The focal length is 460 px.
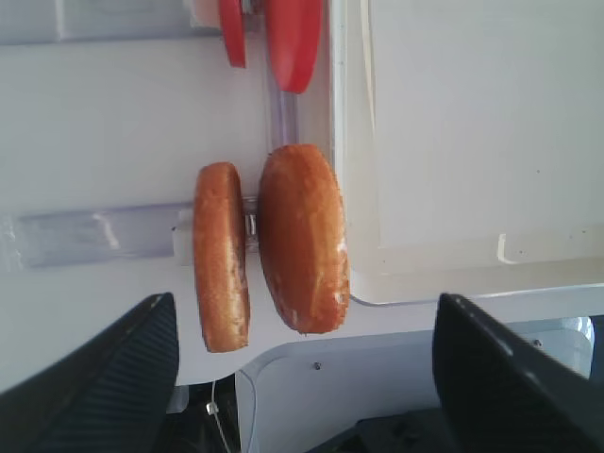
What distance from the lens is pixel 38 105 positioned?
10.36 inches

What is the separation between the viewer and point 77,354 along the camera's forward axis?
0.087 metres

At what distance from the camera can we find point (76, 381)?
7.7cm

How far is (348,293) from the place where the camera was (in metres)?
0.209

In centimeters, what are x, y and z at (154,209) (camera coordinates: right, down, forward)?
(-9.1, 0.3, 28.3)

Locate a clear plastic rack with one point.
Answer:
[90,236]

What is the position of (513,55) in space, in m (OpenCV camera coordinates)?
(0.128, -0.091, 0.282)

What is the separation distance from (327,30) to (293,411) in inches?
18.69

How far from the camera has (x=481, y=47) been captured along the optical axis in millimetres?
279

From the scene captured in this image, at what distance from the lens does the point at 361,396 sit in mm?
572

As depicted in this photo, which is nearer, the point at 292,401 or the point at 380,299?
the point at 380,299

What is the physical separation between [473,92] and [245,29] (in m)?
0.142

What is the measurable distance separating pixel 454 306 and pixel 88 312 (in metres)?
0.259

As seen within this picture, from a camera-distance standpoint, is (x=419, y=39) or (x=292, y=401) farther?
(x=292, y=401)

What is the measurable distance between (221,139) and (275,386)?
15.15 inches

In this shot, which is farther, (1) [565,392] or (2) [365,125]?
(2) [365,125]

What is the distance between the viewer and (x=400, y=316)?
0.321 m

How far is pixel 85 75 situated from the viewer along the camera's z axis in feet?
0.859
